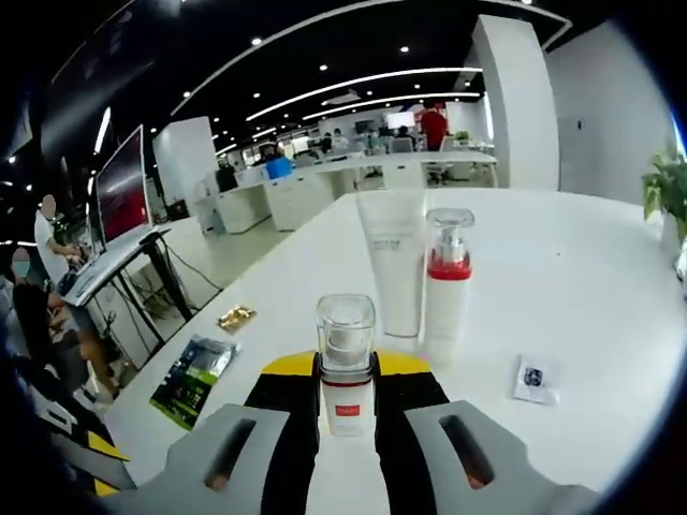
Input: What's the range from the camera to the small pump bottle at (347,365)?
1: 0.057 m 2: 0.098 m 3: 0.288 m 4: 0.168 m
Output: 2
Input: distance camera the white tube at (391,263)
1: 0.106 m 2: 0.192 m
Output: 2
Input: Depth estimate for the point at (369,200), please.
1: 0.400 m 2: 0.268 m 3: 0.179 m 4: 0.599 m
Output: 3
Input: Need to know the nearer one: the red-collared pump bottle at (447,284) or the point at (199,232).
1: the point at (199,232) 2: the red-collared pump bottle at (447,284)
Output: 2
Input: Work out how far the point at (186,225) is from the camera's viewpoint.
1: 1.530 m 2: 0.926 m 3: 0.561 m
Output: 1
